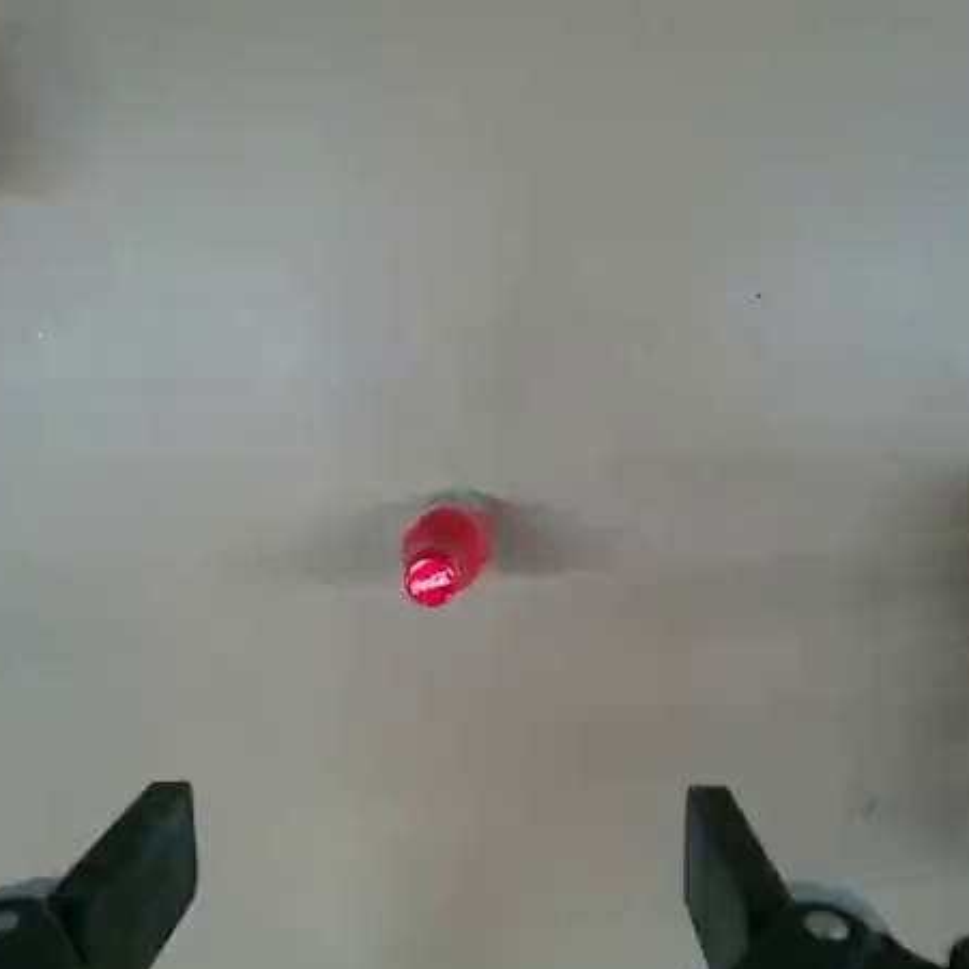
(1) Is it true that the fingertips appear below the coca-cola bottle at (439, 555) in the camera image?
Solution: yes
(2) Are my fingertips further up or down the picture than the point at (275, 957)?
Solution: up
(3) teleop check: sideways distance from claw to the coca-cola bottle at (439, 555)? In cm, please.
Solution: 2.3 centimetres left
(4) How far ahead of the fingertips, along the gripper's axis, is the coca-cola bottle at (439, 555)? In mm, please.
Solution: 293 millimetres
